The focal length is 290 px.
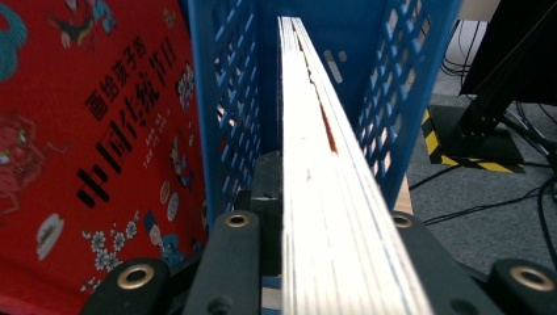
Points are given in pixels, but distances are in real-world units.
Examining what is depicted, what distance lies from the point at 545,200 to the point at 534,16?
1.992 feet

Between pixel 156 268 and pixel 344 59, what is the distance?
19.0 centimetres

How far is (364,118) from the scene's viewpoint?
20.2cm

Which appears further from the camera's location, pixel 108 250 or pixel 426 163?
pixel 426 163

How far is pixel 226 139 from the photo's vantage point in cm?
14.8

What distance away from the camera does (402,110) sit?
4.71 inches

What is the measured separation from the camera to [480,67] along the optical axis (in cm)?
100.6

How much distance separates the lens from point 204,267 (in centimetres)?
6.2

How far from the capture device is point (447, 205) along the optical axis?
0.970m

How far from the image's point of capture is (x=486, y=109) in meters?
1.065

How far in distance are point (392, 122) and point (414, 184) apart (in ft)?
3.289

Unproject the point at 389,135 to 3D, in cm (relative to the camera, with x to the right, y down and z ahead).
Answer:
(5.3, -1.0, 13.6)

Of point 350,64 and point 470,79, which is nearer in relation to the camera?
point 350,64

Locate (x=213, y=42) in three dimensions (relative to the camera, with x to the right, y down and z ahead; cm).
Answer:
(-2.5, -4.5, 11.2)

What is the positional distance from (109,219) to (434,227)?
1014mm

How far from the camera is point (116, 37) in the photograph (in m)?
0.118

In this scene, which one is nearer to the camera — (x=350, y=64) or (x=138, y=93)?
(x=138, y=93)
